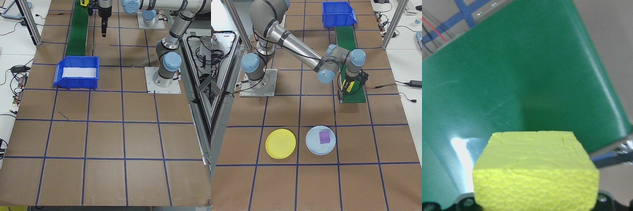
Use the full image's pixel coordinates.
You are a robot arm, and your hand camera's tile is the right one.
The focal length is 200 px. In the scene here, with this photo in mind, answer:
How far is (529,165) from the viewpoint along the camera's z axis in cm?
10.7

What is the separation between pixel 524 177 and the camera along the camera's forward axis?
4.06 inches

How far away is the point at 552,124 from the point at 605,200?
8.3 cm

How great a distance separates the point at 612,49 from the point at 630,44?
19 millimetres

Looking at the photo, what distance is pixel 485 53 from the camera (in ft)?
0.57

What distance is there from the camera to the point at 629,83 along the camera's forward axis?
0.24 metres

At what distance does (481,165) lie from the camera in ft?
0.35

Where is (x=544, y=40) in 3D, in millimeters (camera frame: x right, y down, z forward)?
(14, -54, 168)

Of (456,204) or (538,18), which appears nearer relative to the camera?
(456,204)

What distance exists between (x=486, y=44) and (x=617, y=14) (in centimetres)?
14.9

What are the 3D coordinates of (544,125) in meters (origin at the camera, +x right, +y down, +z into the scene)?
(0.015, 0.018, 0.184)

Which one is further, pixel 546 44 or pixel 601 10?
pixel 601 10

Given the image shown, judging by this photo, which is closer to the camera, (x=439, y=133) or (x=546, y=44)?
(x=546, y=44)

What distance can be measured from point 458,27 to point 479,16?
3.0cm

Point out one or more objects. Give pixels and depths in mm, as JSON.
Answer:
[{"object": "block", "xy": [535, 168], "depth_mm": 103}]

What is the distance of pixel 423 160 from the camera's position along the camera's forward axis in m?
0.20

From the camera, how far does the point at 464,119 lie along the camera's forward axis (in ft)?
0.62

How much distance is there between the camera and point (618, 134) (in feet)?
0.59
